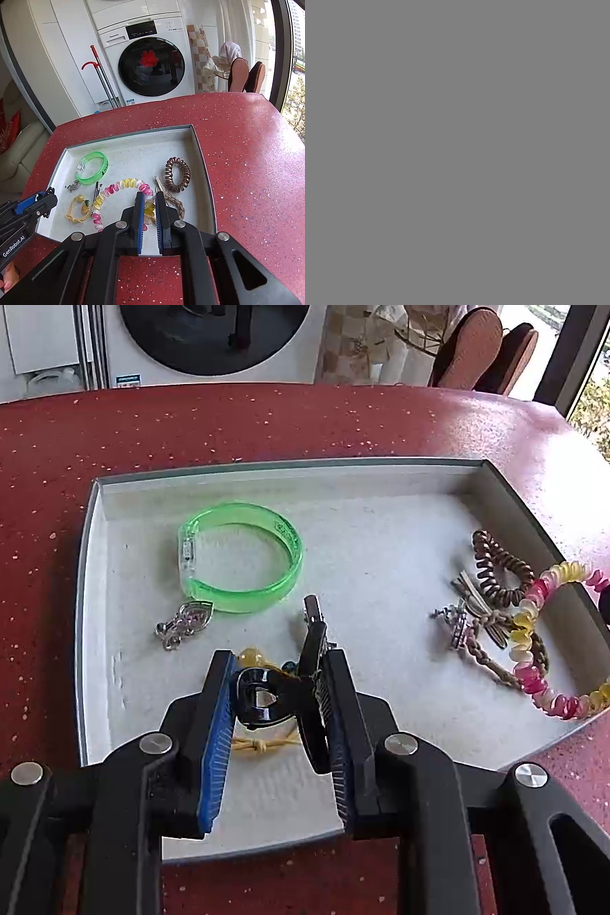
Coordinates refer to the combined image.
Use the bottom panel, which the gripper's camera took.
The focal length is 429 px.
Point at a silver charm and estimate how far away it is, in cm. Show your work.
Location: (181, 627)
Opposite edges: (159, 639), (213, 604)
Size in the image = sqrt((213 - 159)^2 + (639 - 604)^2) = 64 px
Physical size ≈ 3.4 cm
Depth = focal length * physical size / size in the image = 429 * 3.4 / 64 = 22.8 cm
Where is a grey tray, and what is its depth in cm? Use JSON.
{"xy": [87, 634], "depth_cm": 18.8}
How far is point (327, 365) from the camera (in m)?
1.264
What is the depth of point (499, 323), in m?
0.692
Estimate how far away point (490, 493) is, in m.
0.309
